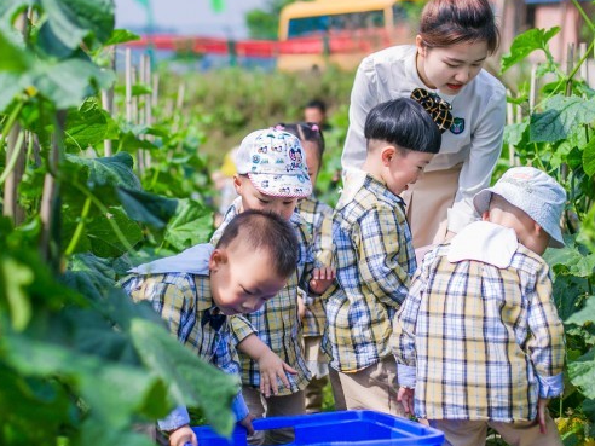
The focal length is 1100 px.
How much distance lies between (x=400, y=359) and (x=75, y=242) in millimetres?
1293

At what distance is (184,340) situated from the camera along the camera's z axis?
276 cm

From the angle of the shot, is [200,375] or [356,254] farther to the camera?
[356,254]

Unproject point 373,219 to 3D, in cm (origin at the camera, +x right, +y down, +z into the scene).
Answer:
(22, -1, 328)

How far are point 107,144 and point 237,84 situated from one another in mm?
14996

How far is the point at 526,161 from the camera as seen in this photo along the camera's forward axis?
412 cm

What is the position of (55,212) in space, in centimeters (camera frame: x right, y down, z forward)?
(-42, -2, 193)

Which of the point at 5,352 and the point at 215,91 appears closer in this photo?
the point at 5,352

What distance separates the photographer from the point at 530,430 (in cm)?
288

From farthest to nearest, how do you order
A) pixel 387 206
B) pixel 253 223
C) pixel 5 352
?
pixel 387 206 → pixel 253 223 → pixel 5 352

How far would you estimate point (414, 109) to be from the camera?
3.31m

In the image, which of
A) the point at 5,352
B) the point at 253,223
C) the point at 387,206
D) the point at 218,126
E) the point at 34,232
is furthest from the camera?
the point at 218,126

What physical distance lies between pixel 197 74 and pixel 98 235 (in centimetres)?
1902

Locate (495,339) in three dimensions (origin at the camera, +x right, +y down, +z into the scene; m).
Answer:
(0.50, 0.29, 2.77)

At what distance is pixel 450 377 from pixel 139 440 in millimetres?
1335

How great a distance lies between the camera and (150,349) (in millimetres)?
1762

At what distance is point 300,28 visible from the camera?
28074 millimetres

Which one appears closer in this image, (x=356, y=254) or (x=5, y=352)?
(x=5, y=352)

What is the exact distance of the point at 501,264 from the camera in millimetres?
2792

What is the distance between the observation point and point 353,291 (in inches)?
131

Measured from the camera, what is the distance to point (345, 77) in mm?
20131

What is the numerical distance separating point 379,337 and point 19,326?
1917 mm

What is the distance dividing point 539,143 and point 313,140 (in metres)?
1.05
